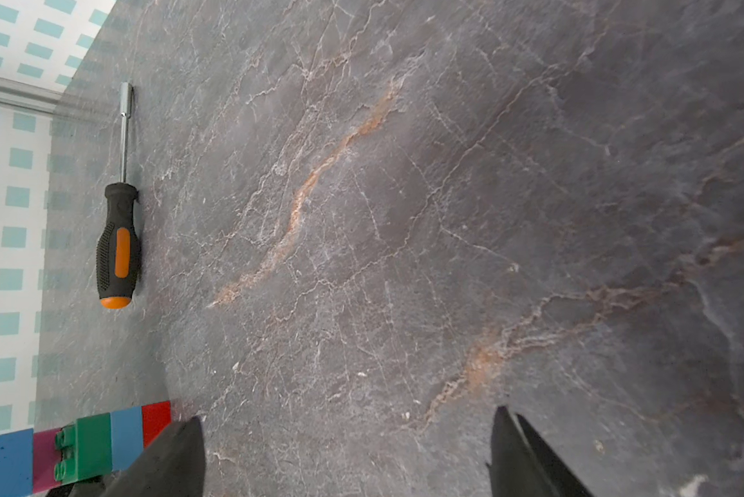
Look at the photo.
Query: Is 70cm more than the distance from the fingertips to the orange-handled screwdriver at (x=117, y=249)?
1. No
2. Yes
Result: 2
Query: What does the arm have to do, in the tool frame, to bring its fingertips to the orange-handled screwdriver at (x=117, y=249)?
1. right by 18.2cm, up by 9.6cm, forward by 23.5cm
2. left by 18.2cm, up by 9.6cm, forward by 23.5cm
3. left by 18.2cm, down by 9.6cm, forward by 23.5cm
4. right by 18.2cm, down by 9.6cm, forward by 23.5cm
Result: 3
